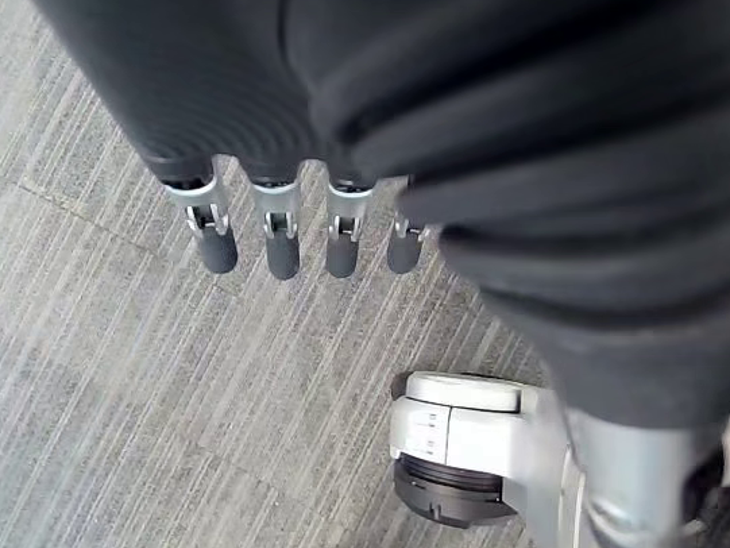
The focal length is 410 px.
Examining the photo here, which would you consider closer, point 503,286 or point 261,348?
point 503,286

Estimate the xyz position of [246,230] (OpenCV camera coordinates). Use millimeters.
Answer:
(-175, -65, 610)

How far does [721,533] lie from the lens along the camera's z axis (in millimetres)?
129

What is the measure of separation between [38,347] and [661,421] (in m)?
0.77

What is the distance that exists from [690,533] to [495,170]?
14.1cm

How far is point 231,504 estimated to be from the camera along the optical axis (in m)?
0.59

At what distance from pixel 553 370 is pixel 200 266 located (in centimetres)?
59.8

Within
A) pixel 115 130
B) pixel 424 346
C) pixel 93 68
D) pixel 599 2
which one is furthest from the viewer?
pixel 115 130

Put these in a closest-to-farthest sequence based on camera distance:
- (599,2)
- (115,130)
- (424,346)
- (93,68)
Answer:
(599,2) → (93,68) → (424,346) → (115,130)

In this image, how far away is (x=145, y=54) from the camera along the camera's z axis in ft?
0.22

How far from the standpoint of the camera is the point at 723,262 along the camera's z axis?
0.06 m

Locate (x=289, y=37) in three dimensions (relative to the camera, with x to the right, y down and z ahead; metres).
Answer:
(-0.011, -0.035, 0.062)

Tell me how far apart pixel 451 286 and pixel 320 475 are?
0.33 m

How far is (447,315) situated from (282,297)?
23.8 centimetres

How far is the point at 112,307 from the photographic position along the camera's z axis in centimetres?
61.5

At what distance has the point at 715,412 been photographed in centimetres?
8.4

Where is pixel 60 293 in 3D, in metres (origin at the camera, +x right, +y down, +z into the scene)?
(-0.458, 0.029, 0.621)

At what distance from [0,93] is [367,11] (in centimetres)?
86.7

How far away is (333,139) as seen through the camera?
0.08 meters

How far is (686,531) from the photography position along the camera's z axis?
0.12 metres

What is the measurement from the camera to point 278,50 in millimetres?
64

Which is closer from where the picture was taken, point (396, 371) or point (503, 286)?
point (503, 286)
